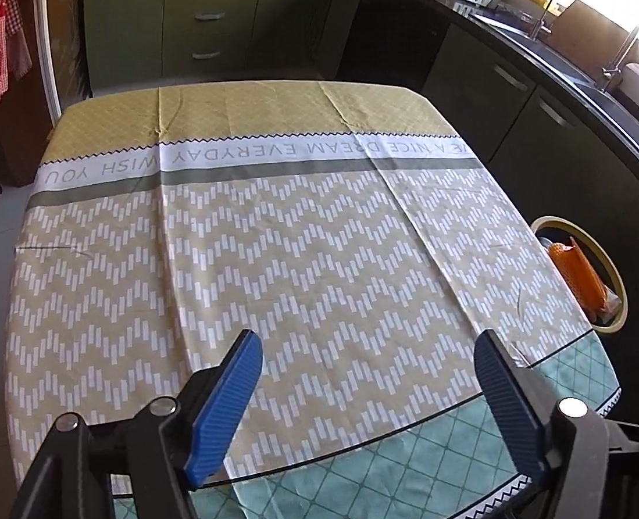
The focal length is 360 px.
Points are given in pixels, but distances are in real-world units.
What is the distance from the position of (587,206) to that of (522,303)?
607 millimetres

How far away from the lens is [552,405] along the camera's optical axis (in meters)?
0.067

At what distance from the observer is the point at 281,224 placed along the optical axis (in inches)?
13.32

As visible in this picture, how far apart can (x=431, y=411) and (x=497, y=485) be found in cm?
8.9

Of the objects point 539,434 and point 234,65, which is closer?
point 539,434

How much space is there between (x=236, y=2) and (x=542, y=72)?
1.425m

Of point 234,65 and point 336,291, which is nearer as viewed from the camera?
point 336,291

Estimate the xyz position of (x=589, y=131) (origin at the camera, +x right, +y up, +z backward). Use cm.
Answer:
(64.2, 31.0, -64.2)

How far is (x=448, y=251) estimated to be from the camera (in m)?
0.358

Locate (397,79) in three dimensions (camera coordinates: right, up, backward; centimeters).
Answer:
(29.4, 71.0, -126.4)

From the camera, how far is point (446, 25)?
3.115ft

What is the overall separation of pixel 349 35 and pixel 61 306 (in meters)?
1.687

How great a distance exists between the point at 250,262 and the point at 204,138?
0.184 m

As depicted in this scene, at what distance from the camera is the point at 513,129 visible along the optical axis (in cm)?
85.8

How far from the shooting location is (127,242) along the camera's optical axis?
11.53 inches

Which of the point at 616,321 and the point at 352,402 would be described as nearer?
the point at 352,402

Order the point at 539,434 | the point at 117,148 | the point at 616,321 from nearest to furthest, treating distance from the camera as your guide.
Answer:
1. the point at 539,434
2. the point at 117,148
3. the point at 616,321

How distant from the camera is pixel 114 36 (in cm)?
125.8

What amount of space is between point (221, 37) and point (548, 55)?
150.8 centimetres

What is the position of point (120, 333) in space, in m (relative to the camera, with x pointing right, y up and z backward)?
(-0.158, -0.058, -0.247)

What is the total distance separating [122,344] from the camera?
242 mm

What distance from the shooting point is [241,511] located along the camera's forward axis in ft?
0.627

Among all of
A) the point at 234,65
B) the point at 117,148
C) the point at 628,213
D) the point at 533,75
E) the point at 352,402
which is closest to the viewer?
the point at 352,402
